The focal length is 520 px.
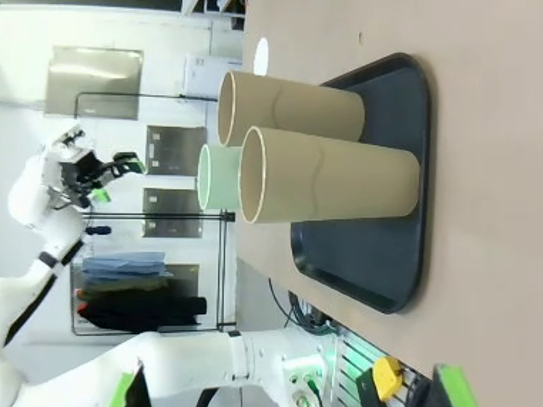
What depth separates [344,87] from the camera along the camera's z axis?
636 mm

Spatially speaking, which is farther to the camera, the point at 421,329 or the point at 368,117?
the point at 368,117

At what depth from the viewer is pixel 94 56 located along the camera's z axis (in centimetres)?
421.9

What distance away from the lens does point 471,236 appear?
0.406 metres

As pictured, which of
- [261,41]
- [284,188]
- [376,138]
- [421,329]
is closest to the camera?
[284,188]

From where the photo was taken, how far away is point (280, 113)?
0.562 meters

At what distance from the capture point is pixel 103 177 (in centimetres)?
98.3

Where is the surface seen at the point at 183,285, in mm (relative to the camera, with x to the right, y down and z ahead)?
(-753, 692, 4338)

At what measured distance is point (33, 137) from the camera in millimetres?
4086

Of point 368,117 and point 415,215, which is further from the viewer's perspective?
point 368,117

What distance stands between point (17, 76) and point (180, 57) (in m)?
1.448

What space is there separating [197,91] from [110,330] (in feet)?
7.065

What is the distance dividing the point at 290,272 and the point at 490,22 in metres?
0.535

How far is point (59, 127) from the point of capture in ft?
13.615

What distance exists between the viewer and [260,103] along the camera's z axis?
0.559 meters

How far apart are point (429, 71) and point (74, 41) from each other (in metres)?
4.372

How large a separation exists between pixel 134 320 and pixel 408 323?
3874mm

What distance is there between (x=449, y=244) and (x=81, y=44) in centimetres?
441.6

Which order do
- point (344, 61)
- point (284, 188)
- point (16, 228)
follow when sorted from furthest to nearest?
point (16, 228), point (344, 61), point (284, 188)

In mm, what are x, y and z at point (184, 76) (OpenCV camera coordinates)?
(-757, -1118, 4412)

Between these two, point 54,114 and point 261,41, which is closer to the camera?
point 261,41

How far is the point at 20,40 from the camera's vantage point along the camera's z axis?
4.062 m

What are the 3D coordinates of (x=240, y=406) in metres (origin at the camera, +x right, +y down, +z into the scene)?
(-0.320, 2.032, 4.937)
